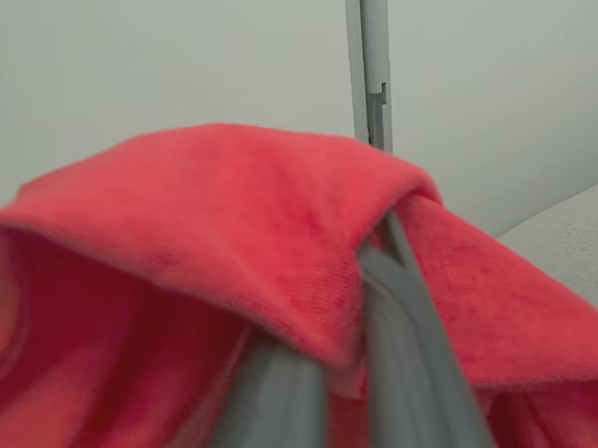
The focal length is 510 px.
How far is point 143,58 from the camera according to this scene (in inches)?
22.90

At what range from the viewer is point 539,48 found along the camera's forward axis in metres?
0.925

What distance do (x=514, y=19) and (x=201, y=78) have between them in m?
0.603

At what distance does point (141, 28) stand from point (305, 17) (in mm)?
215

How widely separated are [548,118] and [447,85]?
33.4cm

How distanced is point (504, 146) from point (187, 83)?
2.156 feet

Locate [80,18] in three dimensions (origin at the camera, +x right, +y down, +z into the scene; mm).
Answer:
(-229, -217, 534)

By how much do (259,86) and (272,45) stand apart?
0.058 metres

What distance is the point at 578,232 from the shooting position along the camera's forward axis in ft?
1.925

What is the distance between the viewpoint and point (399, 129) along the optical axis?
815mm

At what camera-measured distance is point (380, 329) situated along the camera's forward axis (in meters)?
0.070

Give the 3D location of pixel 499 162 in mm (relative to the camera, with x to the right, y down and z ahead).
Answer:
(409, -123, 987)

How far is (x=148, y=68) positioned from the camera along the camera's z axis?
1.930 feet

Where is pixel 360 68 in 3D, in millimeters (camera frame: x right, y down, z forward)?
(93, -232, 734)

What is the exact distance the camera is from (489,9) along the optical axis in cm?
82.1

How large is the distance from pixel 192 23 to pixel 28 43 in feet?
0.564

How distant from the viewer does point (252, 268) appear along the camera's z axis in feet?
0.231

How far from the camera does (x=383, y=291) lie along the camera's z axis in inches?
2.90
